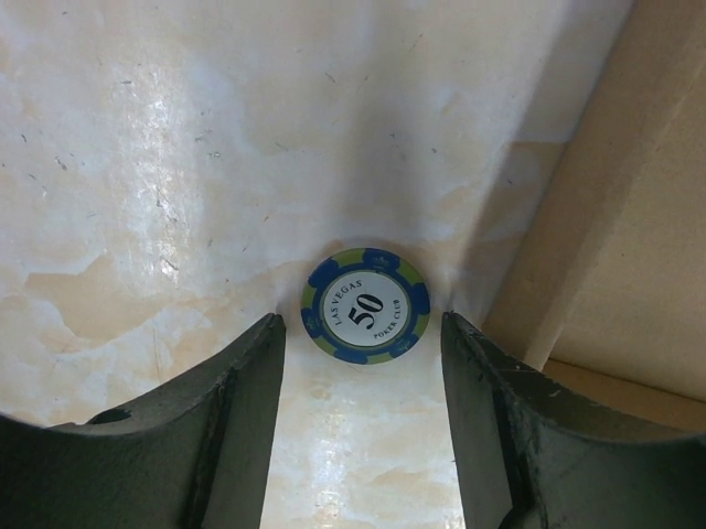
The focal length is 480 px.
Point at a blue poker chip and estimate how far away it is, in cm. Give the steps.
Pixel: (365, 292)
Endpoints: (302, 306), (429, 306)
Size in the image = 429 - 302 = 127 px
Physical size ≈ 3.9 cm
Depth = focal length × physical size / size in the image = 480 × 3.9 / 127 = 14.7 cm
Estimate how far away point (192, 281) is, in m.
0.15
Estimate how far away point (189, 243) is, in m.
0.14
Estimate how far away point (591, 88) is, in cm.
12.2
